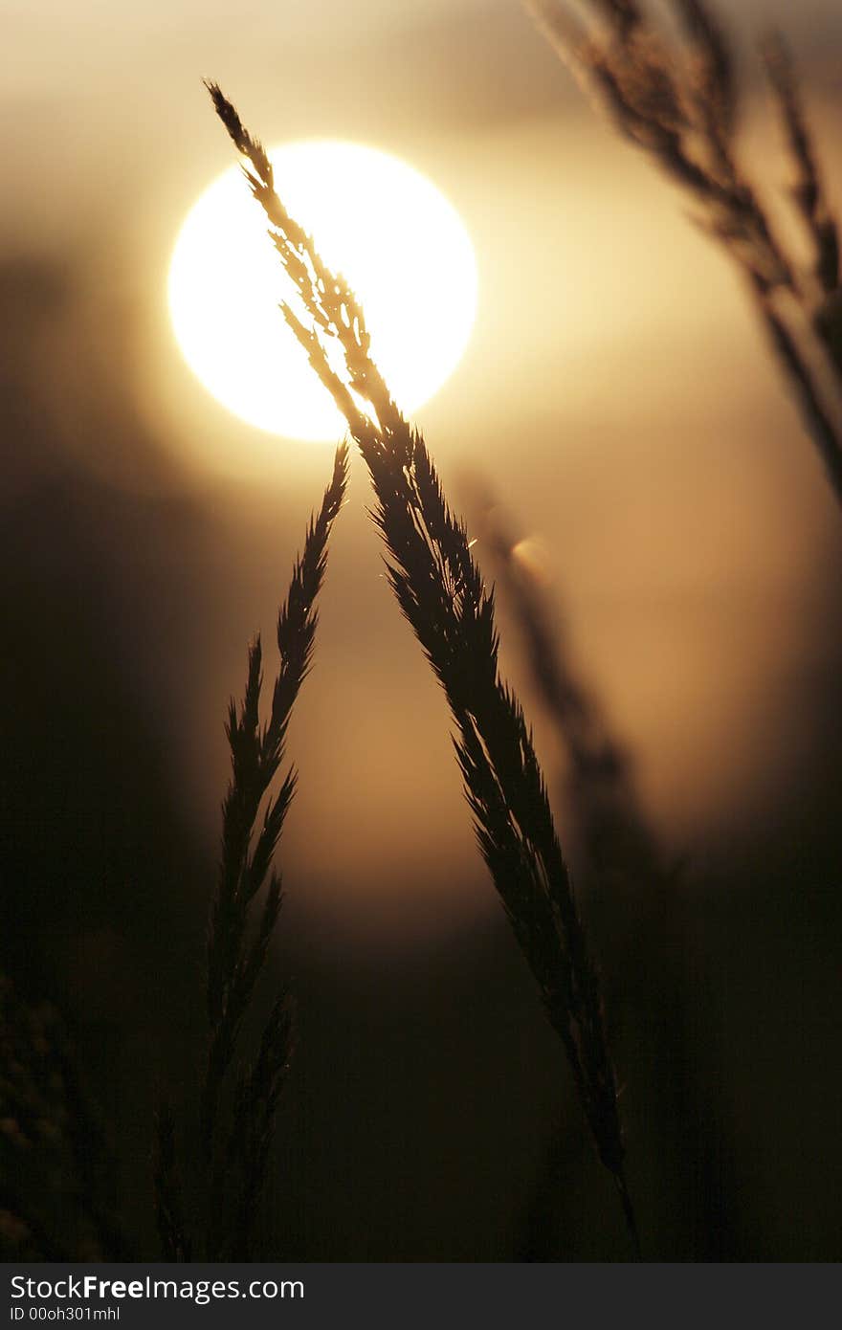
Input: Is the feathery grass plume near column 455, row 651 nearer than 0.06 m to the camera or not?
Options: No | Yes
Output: No
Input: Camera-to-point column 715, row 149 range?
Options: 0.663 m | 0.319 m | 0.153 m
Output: 0.153 m
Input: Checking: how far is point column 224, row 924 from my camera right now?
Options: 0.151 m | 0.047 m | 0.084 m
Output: 0.151 m
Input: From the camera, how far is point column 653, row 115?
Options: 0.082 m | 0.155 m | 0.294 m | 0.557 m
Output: 0.155 m
